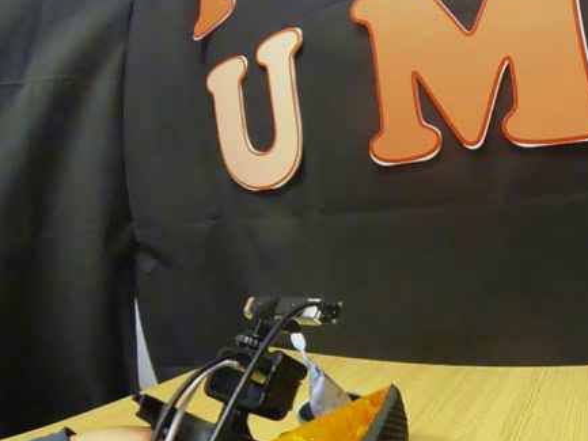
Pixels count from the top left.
The depth of the spot at pixel [474, 331] is 60.8 centimeters.
The actual distance between the spot at pixel [474, 331] and the spot at pixel [266, 21] is close to 74.4 centimeters.
The straight-line distance between the spot at pixel [465, 78] and the spot at pixel [550, 122] is 13.8 centimeters.
The spot at pixel [465, 78] sits 51.9 centimeters from the camera.
The 3D distance between the spot at pixel [577, 354] and the spot at pixel [342, 274] comes to 41.8 centimeters.
